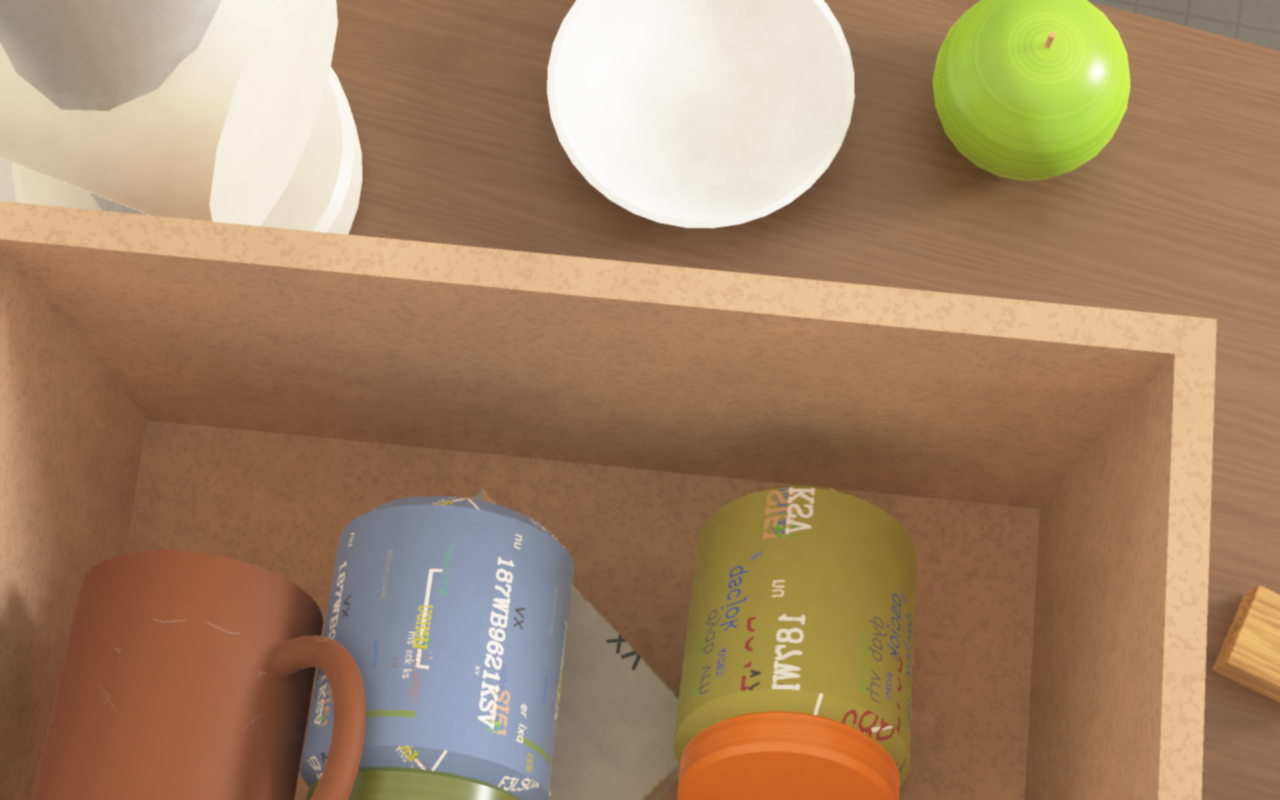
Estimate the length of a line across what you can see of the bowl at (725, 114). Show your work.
Real size ≈ 12.0 cm
Edge pixels: (551, 114), (850, 114)
Size in the image = 850 - 551 = 299 px
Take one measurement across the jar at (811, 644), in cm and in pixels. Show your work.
Real size ≈ 7.6 cm
Edge pixels: (686, 640), (913, 648)
Size in the image = sqrt((913 - 686)^2 + (648 - 640)^2) = 227 px
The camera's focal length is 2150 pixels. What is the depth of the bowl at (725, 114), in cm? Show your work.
Distance = focal length * real size / size in the image = 2150 * 12.0 / 299 = 86.3 cm
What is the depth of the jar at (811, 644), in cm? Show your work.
Distance = focal length * real size / size in the image = 2150 * 7.6 / 227 = 72.0 cm
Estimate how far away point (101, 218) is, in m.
0.65
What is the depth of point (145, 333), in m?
0.73
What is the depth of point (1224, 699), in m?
0.83
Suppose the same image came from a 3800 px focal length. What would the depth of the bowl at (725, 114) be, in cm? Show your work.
Distance = focal length * real size / size in the image = 3800 * 12.0 / 299 = 152.5 cm
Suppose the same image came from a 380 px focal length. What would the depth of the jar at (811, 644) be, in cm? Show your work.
Distance = focal length * real size / size in the image = 380 * 7.6 / 227 = 12.7 cm
